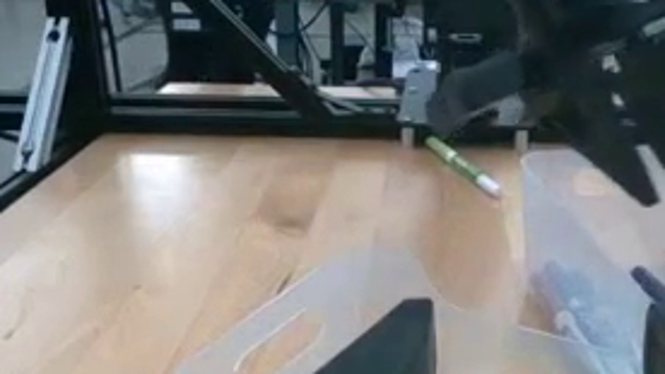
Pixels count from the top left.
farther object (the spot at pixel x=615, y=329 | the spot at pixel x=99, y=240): The spot at pixel x=99, y=240
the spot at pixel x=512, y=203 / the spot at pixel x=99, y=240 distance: 12.0 in
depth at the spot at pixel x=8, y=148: 30.4 in
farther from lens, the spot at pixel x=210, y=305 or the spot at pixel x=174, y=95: The spot at pixel x=174, y=95
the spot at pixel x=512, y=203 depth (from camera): 23.9 in
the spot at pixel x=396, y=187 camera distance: 25.6 in
